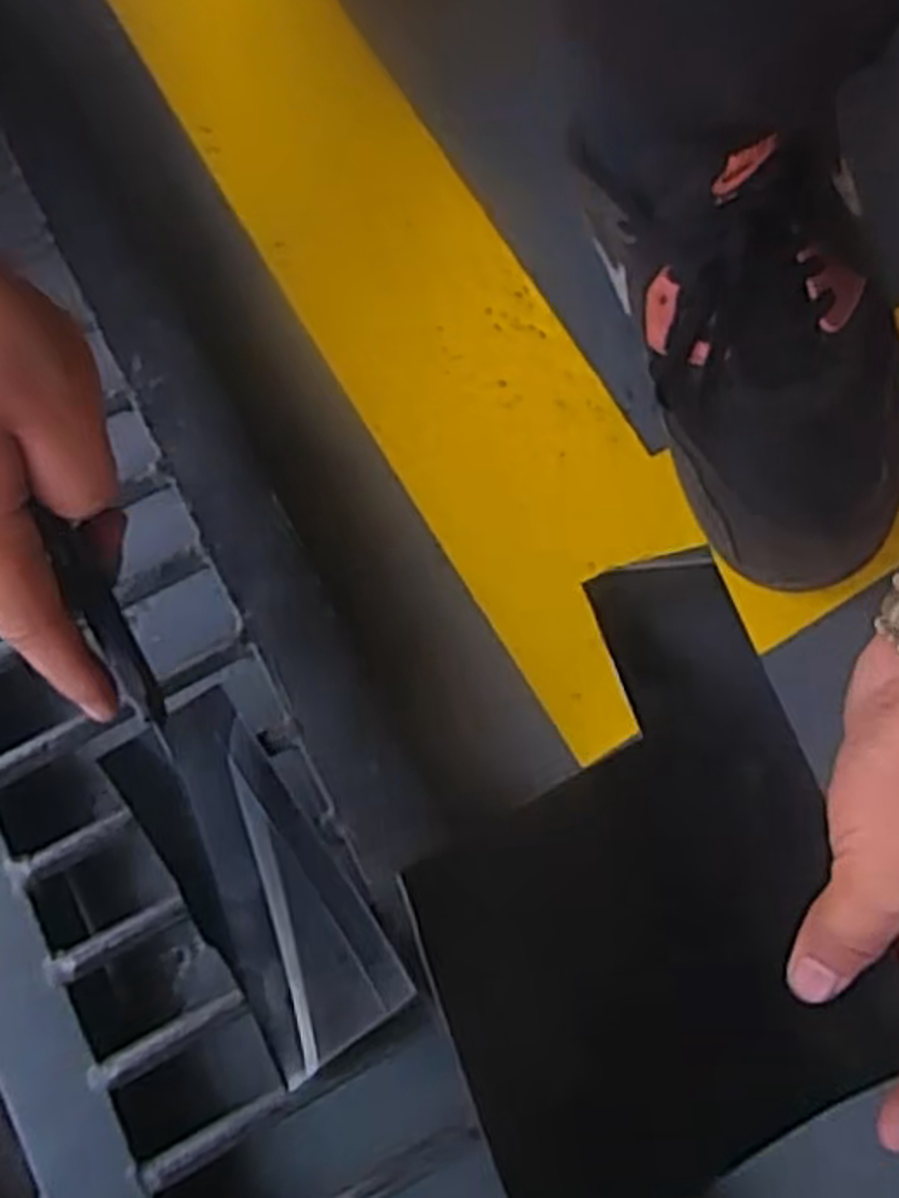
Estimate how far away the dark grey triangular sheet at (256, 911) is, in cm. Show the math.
Opposite edges: (169, 721), (356, 1045)
Physical size ≈ 14.5 cm
Size in the image = sqrt((356 - 169)^2 + (1045 - 721)^2) = 374 px
Focal length ≈ 1100 px
Distance from the camera = focal length * physical size / size in the image = 1100 * 14.5 / 374 = 42.6 cm
